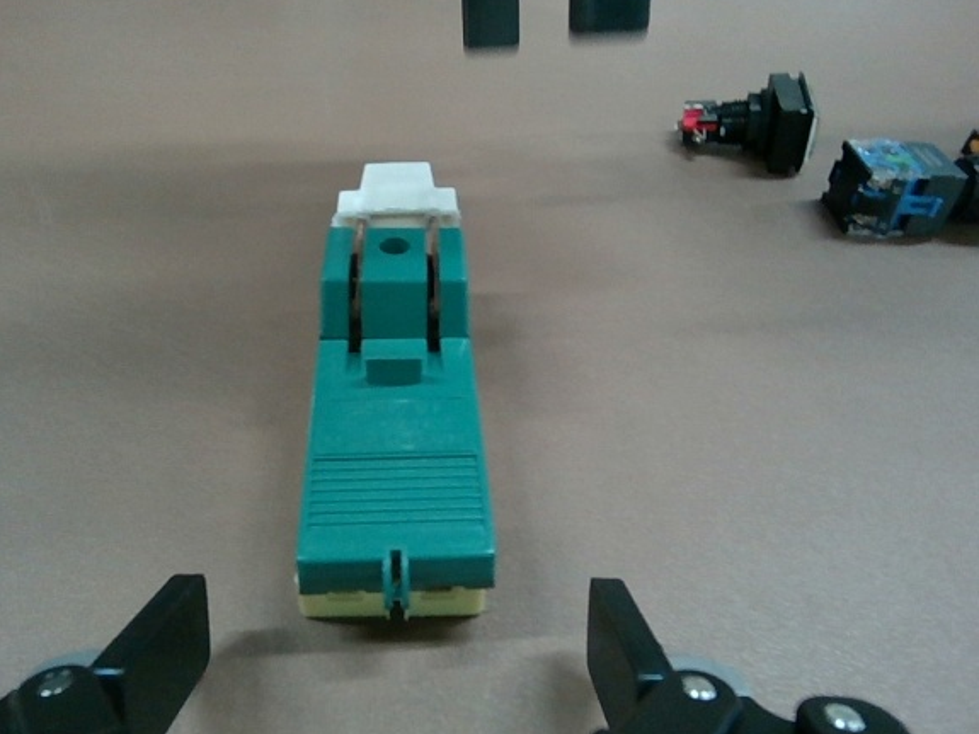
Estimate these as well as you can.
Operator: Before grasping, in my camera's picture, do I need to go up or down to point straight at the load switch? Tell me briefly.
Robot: Go up.
